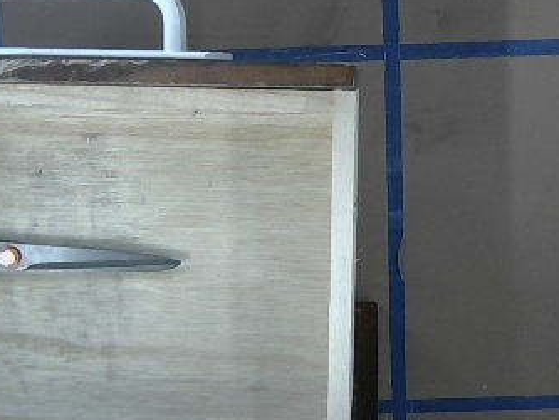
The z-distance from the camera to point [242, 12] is 0.473 m.
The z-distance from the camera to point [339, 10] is 0.464 m.
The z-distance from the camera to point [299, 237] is 0.381 m.
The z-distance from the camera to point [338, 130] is 0.325 m.
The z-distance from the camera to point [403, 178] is 0.488 m.
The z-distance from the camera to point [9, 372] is 0.414 m.
